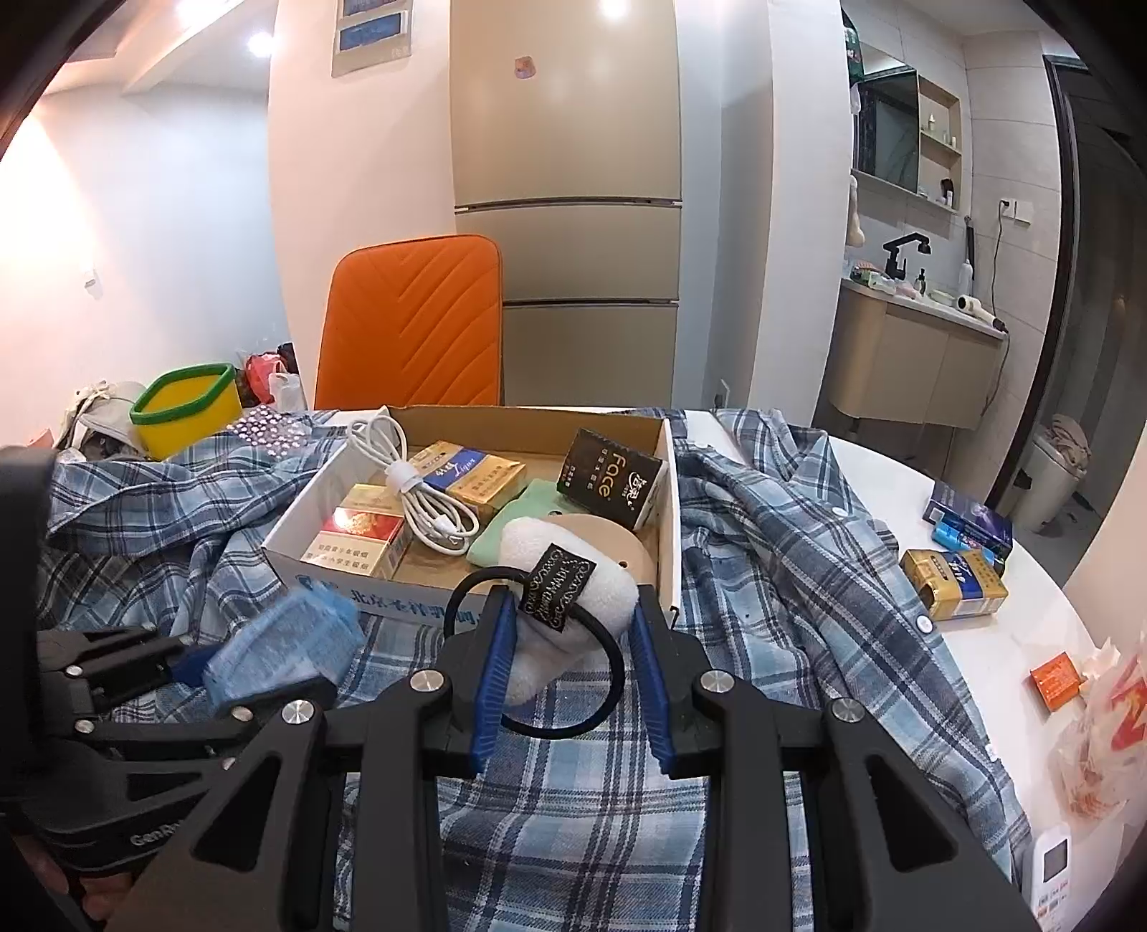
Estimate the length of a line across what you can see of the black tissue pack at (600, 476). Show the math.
Physical span: about 6.7 cm
Opposite edges: (563, 461), (657, 500)
Span in pixels = sqrt((657 - 563)^2 + (500 - 461)^2) = 102 px
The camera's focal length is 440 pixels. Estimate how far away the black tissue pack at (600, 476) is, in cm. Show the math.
Depth = focal length * physical span / span in pixels = 440 * 6.7 / 102 = 28.9 cm
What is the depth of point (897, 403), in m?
1.13
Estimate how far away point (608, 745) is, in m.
0.17
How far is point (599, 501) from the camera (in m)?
0.28
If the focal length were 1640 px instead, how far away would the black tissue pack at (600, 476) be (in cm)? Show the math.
Depth = focal length * physical span / span in pixels = 1640 * 6.7 / 102 = 107.7 cm
